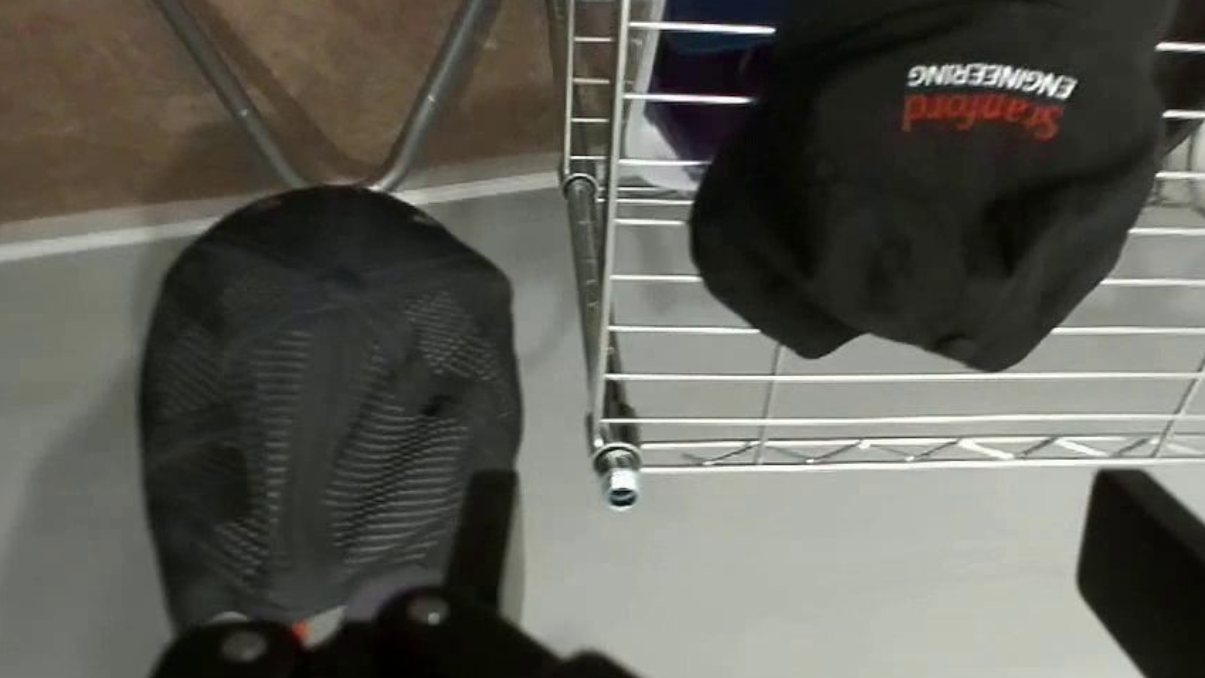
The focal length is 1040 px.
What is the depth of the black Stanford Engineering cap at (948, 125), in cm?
44.5
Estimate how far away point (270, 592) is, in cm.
36.7
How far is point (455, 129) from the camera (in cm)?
145.7
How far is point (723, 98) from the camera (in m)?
0.616
